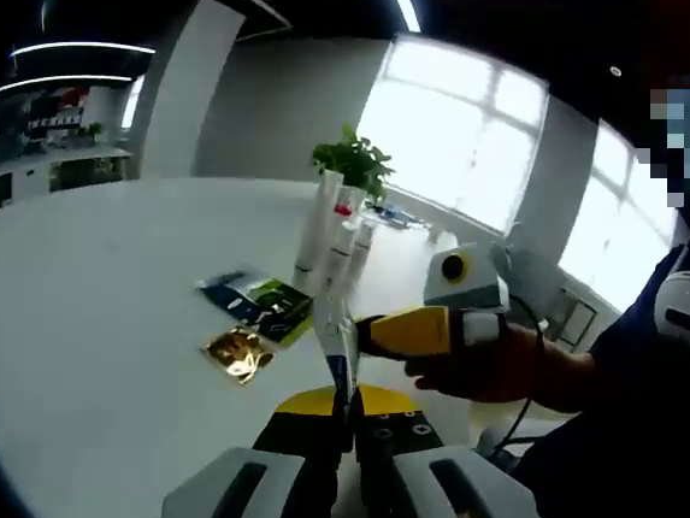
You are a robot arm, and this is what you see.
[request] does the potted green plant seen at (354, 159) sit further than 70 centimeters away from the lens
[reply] Yes.
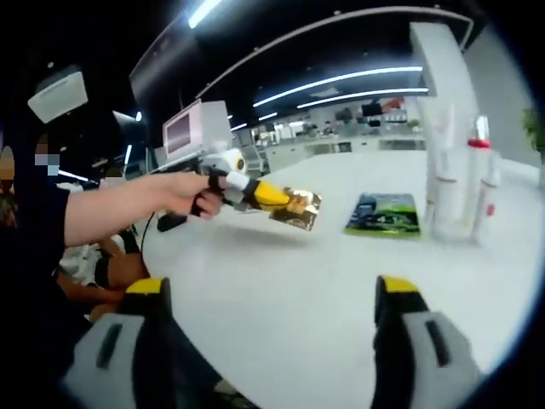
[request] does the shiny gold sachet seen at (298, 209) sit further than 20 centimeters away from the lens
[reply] Yes.
